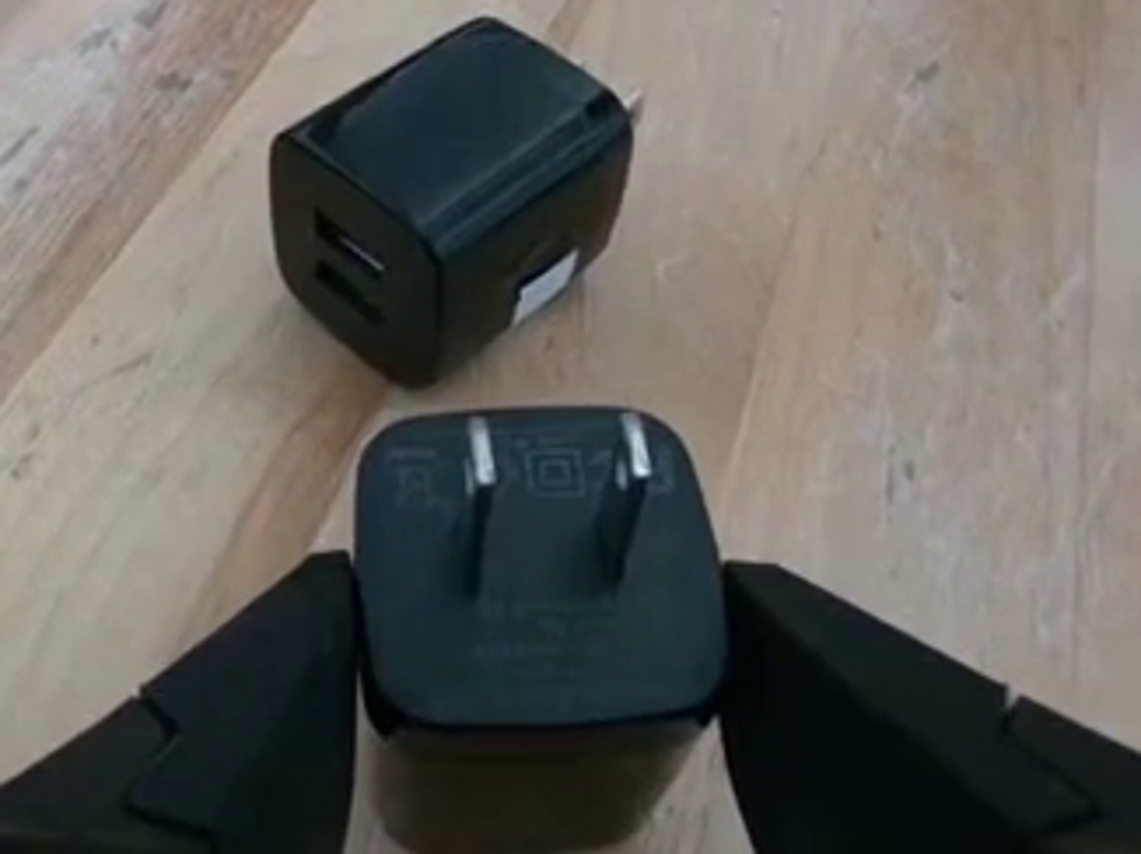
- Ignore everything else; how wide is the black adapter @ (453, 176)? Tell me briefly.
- Approximately 4.9 cm.
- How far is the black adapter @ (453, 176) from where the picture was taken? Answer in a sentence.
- I'd estimate 13.8 cm.
